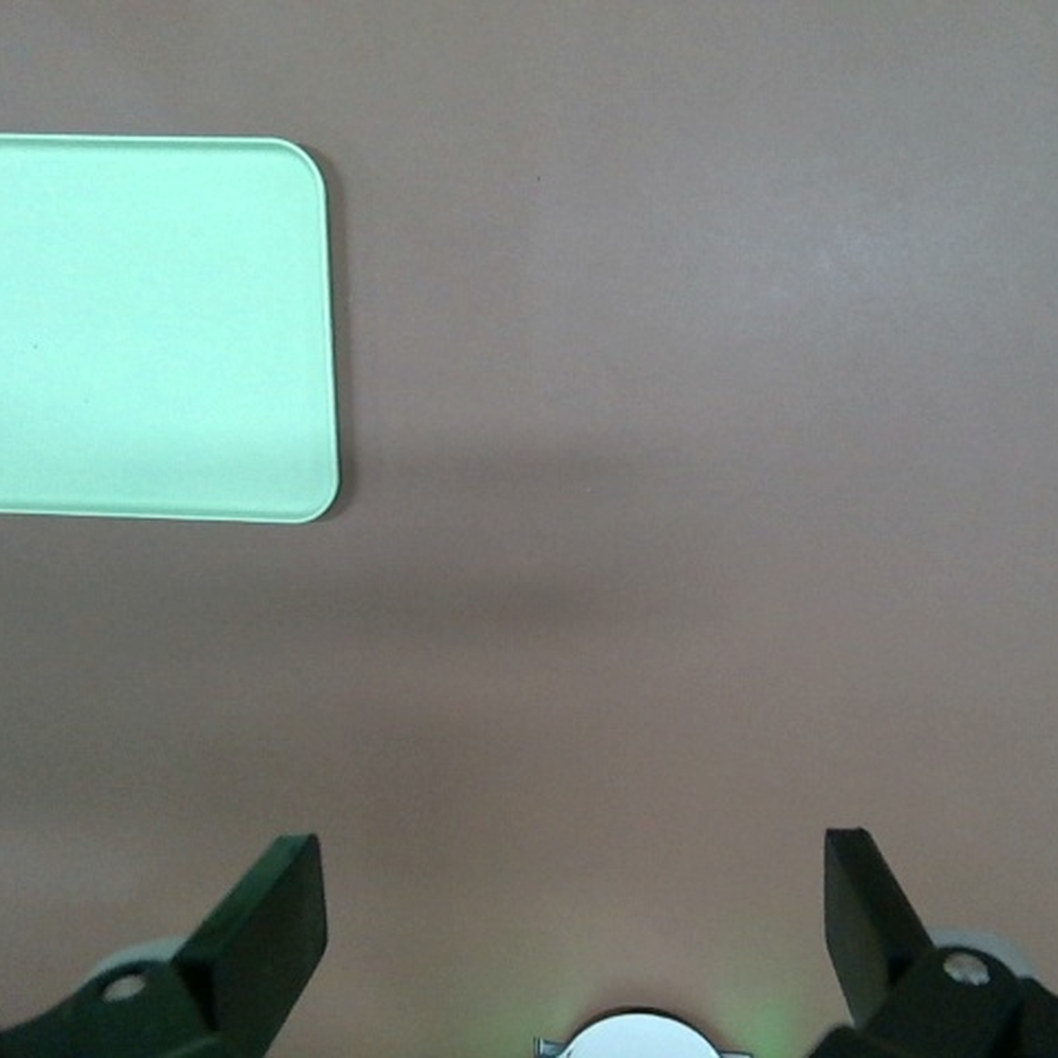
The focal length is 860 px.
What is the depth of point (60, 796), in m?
0.70
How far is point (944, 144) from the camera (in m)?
0.56
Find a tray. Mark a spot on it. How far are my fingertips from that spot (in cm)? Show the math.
Where the fingertips would meet: at (575, 843), depth ~ 16.4 cm
Tray: at (128, 298), depth ~ 60.5 cm
Ahead = object depth - fingertip depth = 60.5 - 16.4 = 44.1 cm
Right of the fingertips ~ -34.9 cm
Down from the fingertips ~ -22.7 cm
Distance = sqrt(ahead**2 + right**2 + down**2) = sqrt(44.1**2 + (-34.9)**2 + (-22.7)**2) = 60.6 cm
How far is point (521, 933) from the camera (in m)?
0.71
